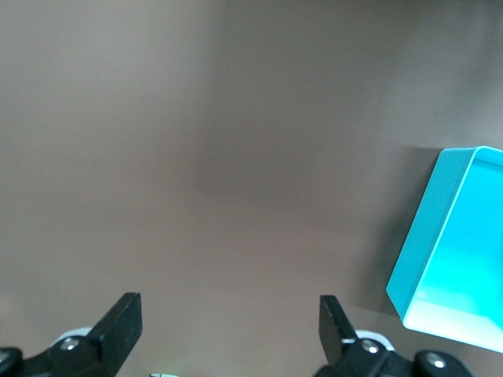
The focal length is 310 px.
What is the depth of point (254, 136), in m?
0.544
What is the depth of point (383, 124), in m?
0.535
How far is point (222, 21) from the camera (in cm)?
50.4
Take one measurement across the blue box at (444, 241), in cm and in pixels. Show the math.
True size ≈ 32.5 cm
Endpoints: (444, 149), (444, 337)
Apparent size = 337 - 149 = 188 px
